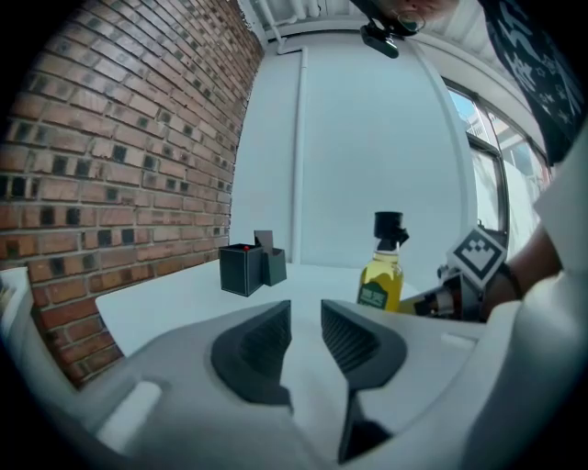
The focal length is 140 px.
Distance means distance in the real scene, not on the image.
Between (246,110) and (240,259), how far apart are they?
3.112 ft

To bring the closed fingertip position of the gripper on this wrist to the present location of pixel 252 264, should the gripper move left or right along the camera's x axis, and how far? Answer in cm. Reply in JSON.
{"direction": "left", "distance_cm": 12.5}

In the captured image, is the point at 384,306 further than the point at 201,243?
No

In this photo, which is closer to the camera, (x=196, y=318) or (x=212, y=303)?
(x=196, y=318)

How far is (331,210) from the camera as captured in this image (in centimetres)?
61.9

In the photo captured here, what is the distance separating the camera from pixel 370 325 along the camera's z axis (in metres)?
0.061

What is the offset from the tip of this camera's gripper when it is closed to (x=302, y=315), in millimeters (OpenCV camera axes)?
(-3, 119, 149)

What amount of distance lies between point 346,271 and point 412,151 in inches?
26.46

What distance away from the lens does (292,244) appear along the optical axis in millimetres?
631

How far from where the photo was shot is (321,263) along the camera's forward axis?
2.086 ft

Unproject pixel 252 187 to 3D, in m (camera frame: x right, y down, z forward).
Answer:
(-0.252, -0.232, 0.686)

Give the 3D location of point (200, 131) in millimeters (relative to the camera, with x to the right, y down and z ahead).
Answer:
(-431, -435, 445)

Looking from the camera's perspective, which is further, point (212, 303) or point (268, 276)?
point (268, 276)

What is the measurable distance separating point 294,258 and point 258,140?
2.176 feet

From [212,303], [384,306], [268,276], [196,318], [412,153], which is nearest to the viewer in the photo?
[384,306]

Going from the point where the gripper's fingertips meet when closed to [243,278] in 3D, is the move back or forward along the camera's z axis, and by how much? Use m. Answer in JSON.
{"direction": "forward", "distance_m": 0.193}

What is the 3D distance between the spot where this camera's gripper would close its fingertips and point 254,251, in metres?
0.251

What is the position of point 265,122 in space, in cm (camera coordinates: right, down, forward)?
(-19.6, -62.7, 66.0)

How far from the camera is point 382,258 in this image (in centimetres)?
14.5

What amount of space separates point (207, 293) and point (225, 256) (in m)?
0.109

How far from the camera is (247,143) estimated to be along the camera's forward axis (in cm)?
68.7

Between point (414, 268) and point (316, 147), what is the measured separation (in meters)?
0.759

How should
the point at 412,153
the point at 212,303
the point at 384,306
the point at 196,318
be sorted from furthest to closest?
1. the point at 412,153
2. the point at 212,303
3. the point at 196,318
4. the point at 384,306

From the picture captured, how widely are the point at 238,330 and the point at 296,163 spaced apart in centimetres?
66.7

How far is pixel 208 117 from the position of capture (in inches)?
17.84

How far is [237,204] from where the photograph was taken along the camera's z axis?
0.708 meters

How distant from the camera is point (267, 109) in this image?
65.6 centimetres
